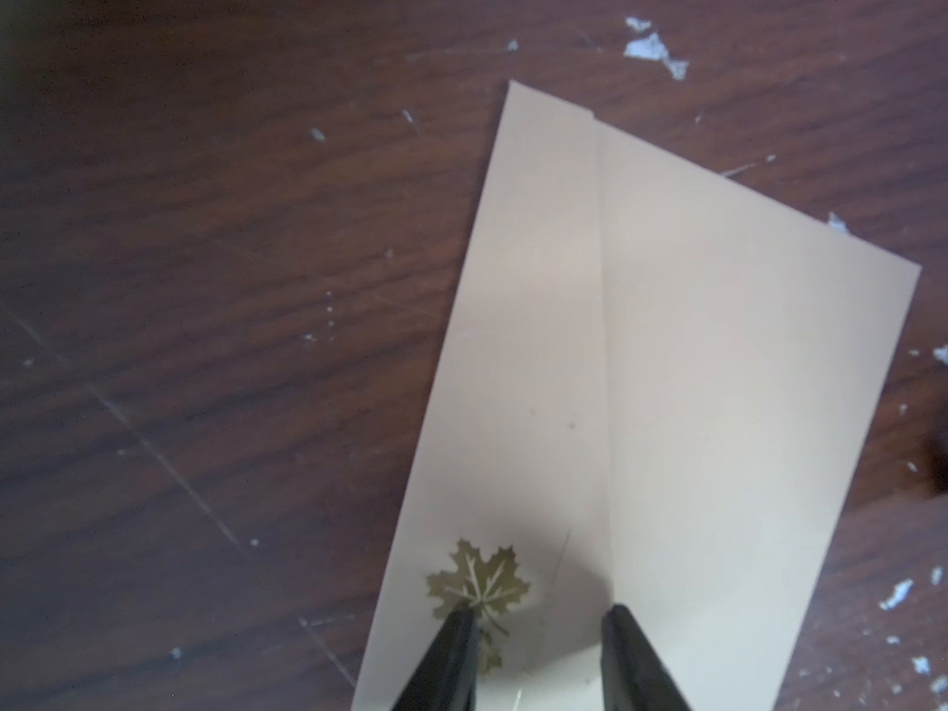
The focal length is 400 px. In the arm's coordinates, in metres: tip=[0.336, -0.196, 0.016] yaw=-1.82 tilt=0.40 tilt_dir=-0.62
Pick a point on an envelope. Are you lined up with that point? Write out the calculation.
Envelope: pixel (673, 370)
Spot straight below the gripper: (534, 592)
Offset right in the picture ≈ 0.034 m
Offset up in the picture ≈ 0.050 m
Picture right, in the arm's axes = (cos(yaw), sin(yaw)) = (cos(-1.82), sin(-1.82)) = (-0.247, -0.969)
Picture up, in the arm's axes = (-sin(yaw), cos(yaw)) = (0.969, -0.247)
Move = offset right × picture right + offset up × picture up = 0.034 × (-0.247, -0.969) + 0.050 × (0.969, -0.247) = (0.040, -0.045) m
Target = tip + move = (0.336, -0.196) + (0.040, -0.045) = (0.376, -0.241) m
Length of the move = √(0.040² + (-0.045)²) = 0.060 m
Lined up (within 0.02 m)? 0.060 ≥ 0.02, so no
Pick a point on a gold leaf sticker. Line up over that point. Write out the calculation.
Gold leaf sticker: pixel (480, 584)
Spot straight below the gripper: (534, 592)
Offset right in the picture ≈ -0.013 m
Offset up in the picture ≈ 0.005 m
Picture right, in the arm's axes = (cos(yaw), sin(yaw)) = (cos(-1.82), sin(-1.82)) = (-0.247, -0.969)
Picture up, in the arm's axes = (-sin(yaw), cos(yaw)) = (0.969, -0.247)
Move = offset right × picture right + offset up × picture up = -0.013 × (-0.247, -0.969) + 0.005 × (0.969, -0.247) = (0.008, 0.011) m
Target = tip + move = (0.336, -0.196) + (0.008, 0.011) = (0.344, -0.185) m
Length of the move = √(0.008² + 0.011²) = 0.014 m
Lined up already (within 0.02 m)? 0.014 < 0.02, so yes
